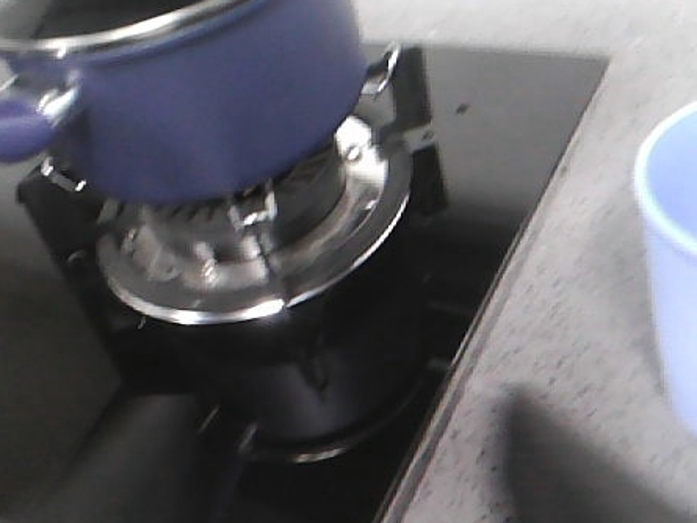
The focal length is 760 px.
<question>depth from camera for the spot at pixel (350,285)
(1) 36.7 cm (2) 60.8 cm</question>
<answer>1</answer>
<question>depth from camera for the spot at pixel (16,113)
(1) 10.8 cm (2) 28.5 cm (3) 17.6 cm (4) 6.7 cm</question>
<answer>2</answer>
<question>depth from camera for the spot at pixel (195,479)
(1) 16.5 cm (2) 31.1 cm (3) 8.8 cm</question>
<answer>2</answer>
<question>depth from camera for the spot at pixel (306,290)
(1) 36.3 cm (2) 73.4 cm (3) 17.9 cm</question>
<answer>1</answer>
